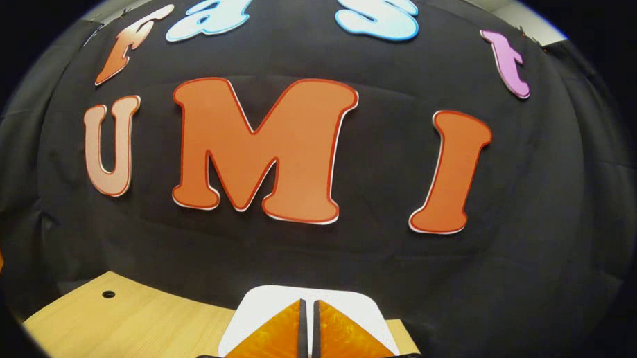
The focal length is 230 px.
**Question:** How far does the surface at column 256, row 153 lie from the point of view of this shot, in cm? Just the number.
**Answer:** 37.7

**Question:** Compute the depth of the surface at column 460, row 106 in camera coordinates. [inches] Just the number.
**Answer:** 14.4

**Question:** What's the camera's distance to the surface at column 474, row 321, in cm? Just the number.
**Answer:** 40.9

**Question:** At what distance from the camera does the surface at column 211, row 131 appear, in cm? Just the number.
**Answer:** 36.3

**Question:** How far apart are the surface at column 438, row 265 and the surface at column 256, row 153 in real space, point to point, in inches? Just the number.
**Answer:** 19.9

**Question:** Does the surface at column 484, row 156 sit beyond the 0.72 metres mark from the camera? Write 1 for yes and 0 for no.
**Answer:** 0

